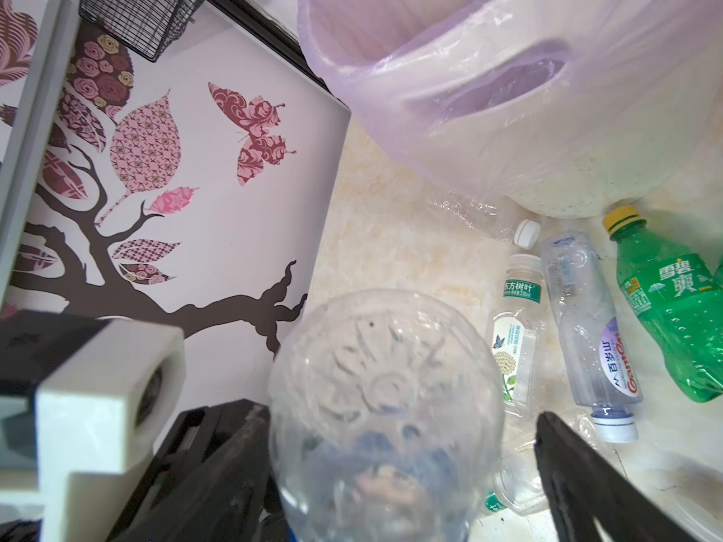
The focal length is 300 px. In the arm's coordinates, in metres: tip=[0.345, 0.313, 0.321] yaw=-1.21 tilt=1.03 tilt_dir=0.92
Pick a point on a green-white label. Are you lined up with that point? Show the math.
Green-white label: pixel (674, 279)
Going straight down, the gripper lands at: (584, 392)
Offset right in the picture ≈ 0.083 m
Offset up in the picture ≈ 0.082 m
Picture right, in the arm's axes = (cos(yaw), sin(yaw)) = (cos(-1.21), sin(-1.21)) = (0.353, -0.936)
Picture up, in the arm's axes = (-sin(yaw), cos(yaw)) = (0.936, 0.353)
Move = offset right × picture right + offset up × picture up = 0.083 × (0.353, -0.936) + 0.082 × (0.936, 0.353) = (0.106, -0.049) m
Target = tip + move = (0.345, 0.313) + (0.106, -0.049) = (0.451, 0.264) m
Length of the move = √(0.106² + (-0.049)²) = 0.117 m
Lined up (within 0.02 m)? 0.117 ≥ 0.02, so no
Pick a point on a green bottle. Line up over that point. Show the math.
Green bottle: pixel (719, 360)
Going straight down, the gripper lands at: (584, 392)
Offset right in the picture ≈ 0.095 m
Offset up in the picture ≈ 0.024 m
Picture right, in the arm's axes = (cos(yaw), sin(yaw)) = (cos(-1.21), sin(-1.21)) = (0.353, -0.936)
Picture up, in the arm's axes = (-sin(yaw), cos(yaw)) = (0.936, 0.353)
Move = offset right × picture right + offset up × picture up = 0.095 × (0.353, -0.936) + 0.024 × (0.936, 0.353) = (0.056, -0.080) m
Target = tip + move = (0.345, 0.313) + (0.056, -0.080) = (0.401, 0.233) m
Length of the move = √(0.056² + (-0.080)²) = 0.098 m
Lined up already (within 0.02 m)? 0.098 ≥ 0.02, so no
